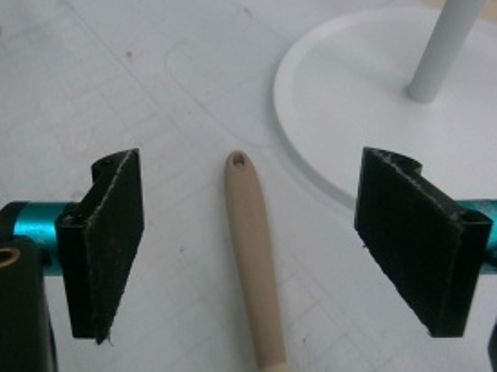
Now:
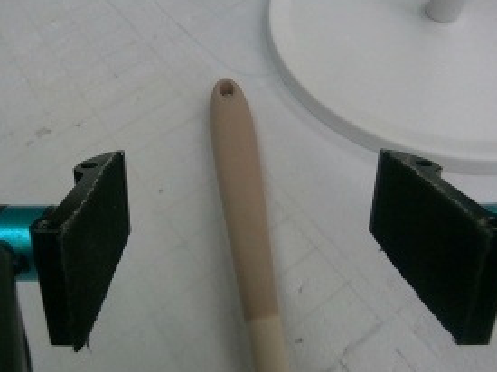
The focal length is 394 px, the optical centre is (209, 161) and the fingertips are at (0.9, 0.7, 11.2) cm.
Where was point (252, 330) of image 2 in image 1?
out of view
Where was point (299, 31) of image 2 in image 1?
[299, 108]
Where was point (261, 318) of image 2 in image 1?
[272, 365]
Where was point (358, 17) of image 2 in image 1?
[350, 96]
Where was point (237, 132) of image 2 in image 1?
[248, 199]
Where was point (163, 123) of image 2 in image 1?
[183, 189]
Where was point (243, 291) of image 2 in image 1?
[255, 338]
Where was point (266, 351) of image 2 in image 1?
out of view
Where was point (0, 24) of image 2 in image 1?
[38, 95]
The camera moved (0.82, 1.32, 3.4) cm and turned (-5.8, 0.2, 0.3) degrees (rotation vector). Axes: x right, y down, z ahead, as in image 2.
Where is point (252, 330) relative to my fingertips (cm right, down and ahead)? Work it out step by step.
Same point in image 1: out of view, so can't triangulate
Depth: about 15.0 cm
Right of the camera = (x - centre x) * depth / focal length = (252 - 209) * 15.0 / 394 = 1.6 cm
Down from the camera = (y - centre y) * depth / focal length = (330 - 161) * 15.0 / 394 = 6.4 cm
Offset = (right, down, depth) - fingertips = (1.6, 6.4, 15.0) - (0.9, 0.7, 11.2) = (0.7, 5.7, 3.8) cm
Would the fingertips close on that exact spot? no
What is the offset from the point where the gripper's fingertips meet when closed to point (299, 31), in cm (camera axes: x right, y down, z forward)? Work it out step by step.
Same point in image 1: (299, 108)
Lens distortion: small
With the camera's turn undone = (299, 108) rotated by (5.8, -0.2, -0.3) degrees = (299, 66)
Shift in y = 66 - 31 = 35 px
Pixels from centre = 66 - 161 = -95 px
Depth = (focal length * move down - pixels from centre * move ahead) / shift = (394 * 1.32 - (-95) * 3.4) / 35 = (520.08 - (-323)) / 35 = 843.08 / 35 = 24.1 cm
Right of the camera = (x - centre x) * depth / focal length = (299 - 209) * 24.1 / 394 = 5.5 cm
Down from the camera = (y - centre y) * depth / focal length = (31 - 161) * 24.1 / 394 = -8.0 cm
Offset = (right, down, depth) - fingertips = (5.5, -8.0, 24.1) - (0.9, 0.7, 11.2) = (4.6, -8.7, 12.9) cm
Would the fingertips close on that exact spot? no
